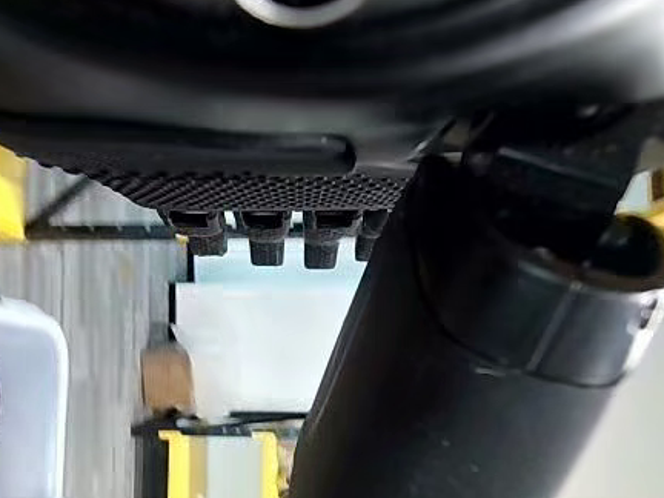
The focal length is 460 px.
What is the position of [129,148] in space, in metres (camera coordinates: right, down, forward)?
(-0.026, -0.013, 0.060)

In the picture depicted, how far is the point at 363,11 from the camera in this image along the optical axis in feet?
0.160

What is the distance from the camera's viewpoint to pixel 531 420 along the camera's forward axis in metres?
0.065

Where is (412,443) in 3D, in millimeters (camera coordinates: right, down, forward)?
(12, 30, 70)

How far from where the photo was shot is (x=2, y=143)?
6.0 cm

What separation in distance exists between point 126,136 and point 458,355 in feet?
0.172

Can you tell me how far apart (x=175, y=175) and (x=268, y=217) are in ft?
0.179

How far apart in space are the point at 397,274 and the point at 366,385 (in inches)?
0.75

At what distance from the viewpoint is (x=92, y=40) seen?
48 mm

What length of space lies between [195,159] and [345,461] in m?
0.054

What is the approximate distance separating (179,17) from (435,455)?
6.6 centimetres

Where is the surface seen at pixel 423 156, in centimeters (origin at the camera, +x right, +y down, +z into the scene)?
(1.2, -1.2, 6.4)

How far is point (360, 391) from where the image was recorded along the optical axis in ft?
0.244

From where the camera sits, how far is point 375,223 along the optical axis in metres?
0.133

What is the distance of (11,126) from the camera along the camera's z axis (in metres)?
0.058

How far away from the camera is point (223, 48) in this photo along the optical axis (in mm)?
50

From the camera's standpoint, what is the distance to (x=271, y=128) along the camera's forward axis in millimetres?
58

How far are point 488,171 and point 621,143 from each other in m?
0.015
